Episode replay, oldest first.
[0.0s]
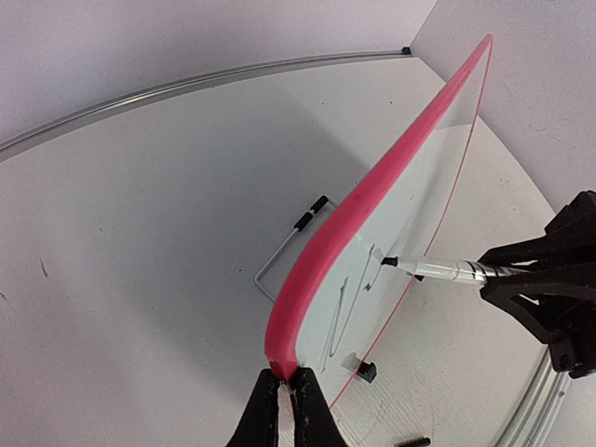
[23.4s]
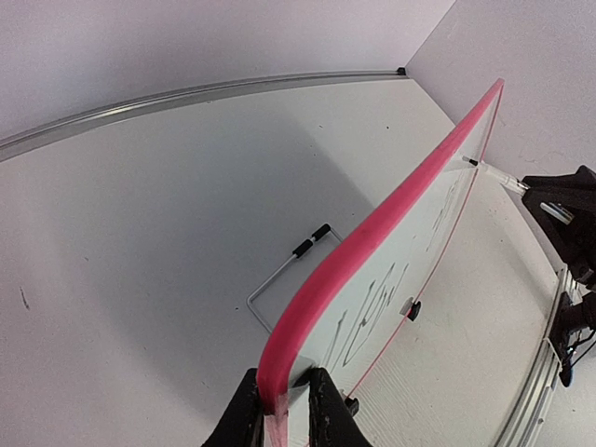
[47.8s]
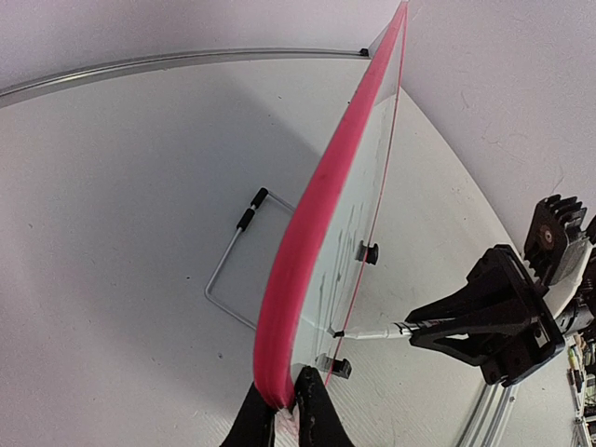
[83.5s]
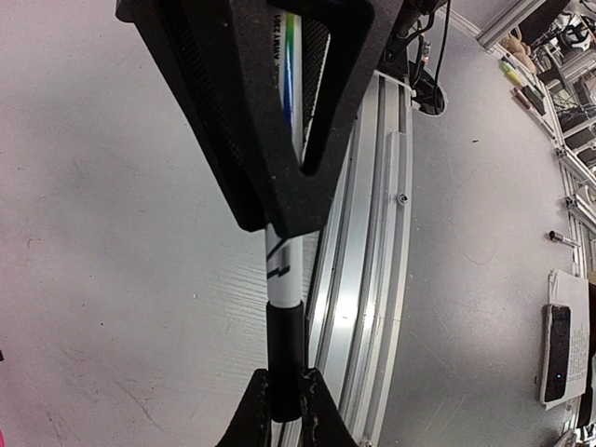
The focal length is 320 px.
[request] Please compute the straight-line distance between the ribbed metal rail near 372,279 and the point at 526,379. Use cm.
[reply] The estimated distance from the point at 526,379 to the ribbed metal rail near 372,279 is 30.5 cm.
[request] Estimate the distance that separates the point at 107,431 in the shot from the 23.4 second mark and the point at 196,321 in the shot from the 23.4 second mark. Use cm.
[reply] The point at 196,321 in the shot from the 23.4 second mark lies at a distance from the point at 107,431 in the shot from the 23.4 second mark of about 14.8 cm.
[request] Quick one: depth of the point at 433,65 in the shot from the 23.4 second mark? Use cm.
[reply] The camera is separated from the point at 433,65 in the shot from the 23.4 second mark by 79.5 cm.
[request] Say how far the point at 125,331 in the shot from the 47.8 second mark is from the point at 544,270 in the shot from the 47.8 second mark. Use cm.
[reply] A straight line from the point at 125,331 in the shot from the 47.8 second mark to the point at 544,270 in the shot from the 47.8 second mark would be 33.5 cm long.
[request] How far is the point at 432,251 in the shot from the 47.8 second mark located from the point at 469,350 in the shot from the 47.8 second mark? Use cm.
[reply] The vector from the point at 432,251 in the shot from the 47.8 second mark to the point at 469,350 in the shot from the 47.8 second mark has a length of 33.2 cm.
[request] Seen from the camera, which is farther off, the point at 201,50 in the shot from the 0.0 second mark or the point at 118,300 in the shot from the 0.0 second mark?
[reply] Looking at the point at 201,50 in the shot from the 0.0 second mark and the point at 118,300 in the shot from the 0.0 second mark, the one further back is the point at 201,50 in the shot from the 0.0 second mark.
